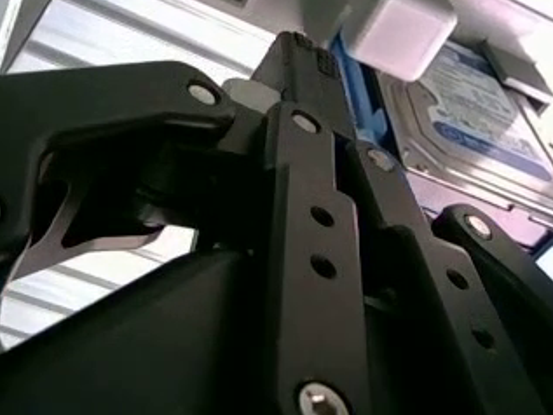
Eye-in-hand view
At what distance from the camera does the spot at pixel 485,229 appear?
12.6cm.
Depth-wise, which is further back, the spot at pixel 532,103 or the spot at pixel 121,236?
The spot at pixel 532,103.
What's the distance to the spot at pixel 381,295 from the camera position?
10.4cm.
Estimate how far from the lens the spot at pixel 16,213 is.
7.6cm.
What's the depth of the spot at pixel 211,129 in this frame?
11.2cm.
Give me the depth of the spot at pixel 365,370.
7.6cm.
Give the 3D distance separating the spot at pixel 365,370 and the spot at pixel 485,229.
6.0cm.
